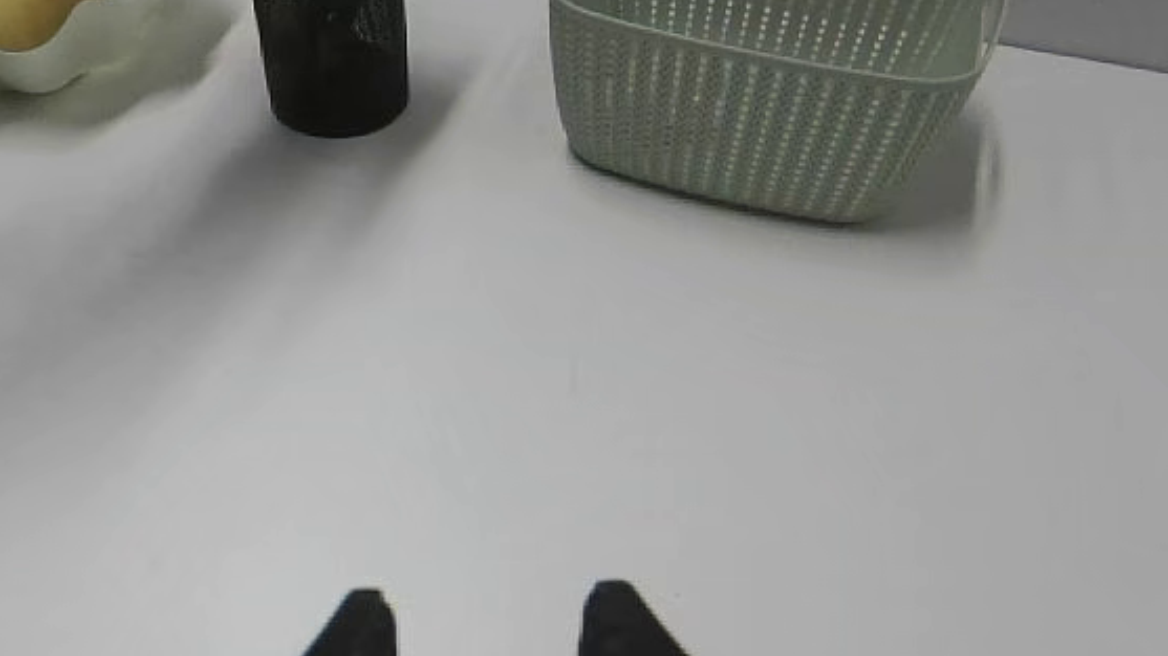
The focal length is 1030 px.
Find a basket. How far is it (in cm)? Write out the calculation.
Position in the image: (772, 95)
Edges: (558, 106), (961, 106)
Apparent size = 961 - 558 = 403 px
Real size ≈ 18.3 cm
Distance = focal length · real size / apparent size = 1030 · 18.3 / 403 = 46.8 cm
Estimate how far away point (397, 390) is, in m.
0.44
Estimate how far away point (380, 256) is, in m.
0.49
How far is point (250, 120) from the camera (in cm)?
55.0
